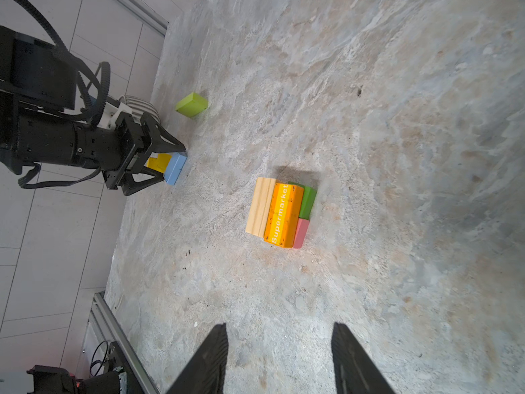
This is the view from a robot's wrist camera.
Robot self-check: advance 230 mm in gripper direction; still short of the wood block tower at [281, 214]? no
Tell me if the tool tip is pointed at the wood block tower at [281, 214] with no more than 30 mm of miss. yes
